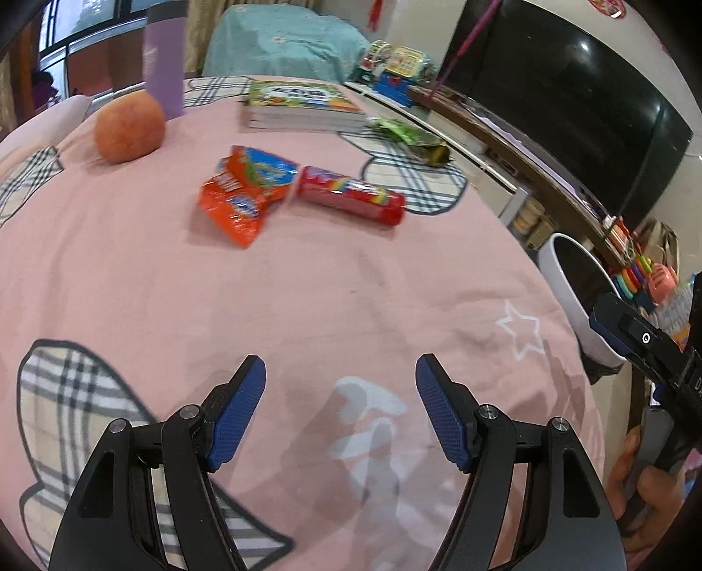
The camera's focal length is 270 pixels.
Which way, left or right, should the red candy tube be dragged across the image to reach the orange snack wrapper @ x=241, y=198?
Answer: left
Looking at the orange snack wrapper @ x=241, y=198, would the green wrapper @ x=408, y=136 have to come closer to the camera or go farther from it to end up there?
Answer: closer
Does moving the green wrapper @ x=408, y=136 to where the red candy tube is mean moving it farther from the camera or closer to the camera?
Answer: closer
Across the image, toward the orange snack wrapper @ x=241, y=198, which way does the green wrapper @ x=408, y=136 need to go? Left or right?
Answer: left
